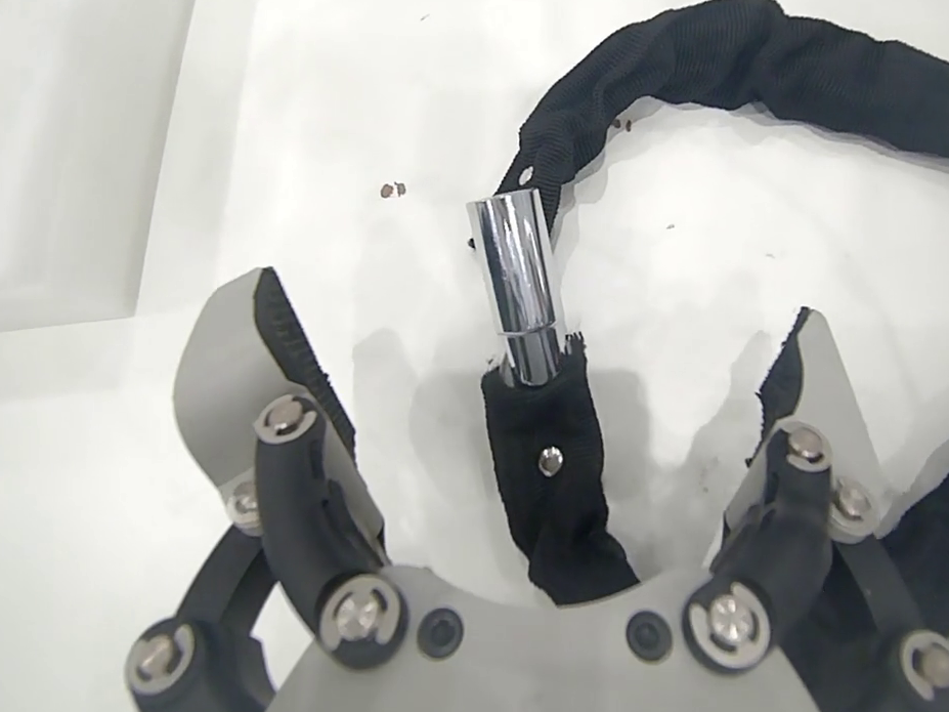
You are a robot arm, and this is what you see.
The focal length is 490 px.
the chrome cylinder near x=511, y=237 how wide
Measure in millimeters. It measures about 16 millimeters.
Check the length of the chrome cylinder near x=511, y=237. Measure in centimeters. About 4.8 centimeters.
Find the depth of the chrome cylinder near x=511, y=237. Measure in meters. It's 0.120 meters away.
